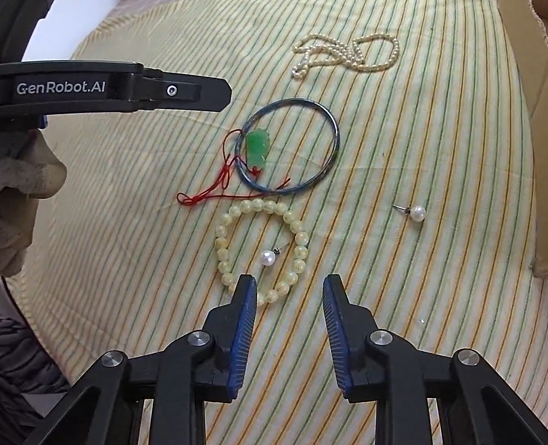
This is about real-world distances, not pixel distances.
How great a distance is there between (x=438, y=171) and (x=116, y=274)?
0.23m

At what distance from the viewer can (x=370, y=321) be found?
8.5cm

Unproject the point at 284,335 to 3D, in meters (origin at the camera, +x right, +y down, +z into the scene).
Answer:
(0.005, 0.061, 0.149)

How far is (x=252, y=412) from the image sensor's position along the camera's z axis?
0.14 m

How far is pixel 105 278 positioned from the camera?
0.21 m

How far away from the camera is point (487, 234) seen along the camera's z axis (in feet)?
0.41

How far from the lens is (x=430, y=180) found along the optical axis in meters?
0.14

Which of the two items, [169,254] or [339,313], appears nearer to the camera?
[339,313]

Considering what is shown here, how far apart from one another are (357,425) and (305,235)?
110 mm

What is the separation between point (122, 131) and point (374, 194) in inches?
9.34

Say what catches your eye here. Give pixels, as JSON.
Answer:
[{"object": "yellow bead bracelet", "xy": [260, 253]}, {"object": "loose pearl necklace", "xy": [348, 53]}]

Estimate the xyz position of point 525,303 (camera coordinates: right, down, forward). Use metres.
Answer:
(0.130, 0.045, 0.106)

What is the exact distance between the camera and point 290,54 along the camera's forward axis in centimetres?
20.5

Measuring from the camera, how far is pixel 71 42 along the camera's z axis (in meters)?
0.39

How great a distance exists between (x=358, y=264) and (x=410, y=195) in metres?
0.05

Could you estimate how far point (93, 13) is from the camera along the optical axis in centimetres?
40.0

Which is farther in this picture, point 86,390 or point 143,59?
point 143,59

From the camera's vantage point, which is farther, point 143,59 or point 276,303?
point 143,59
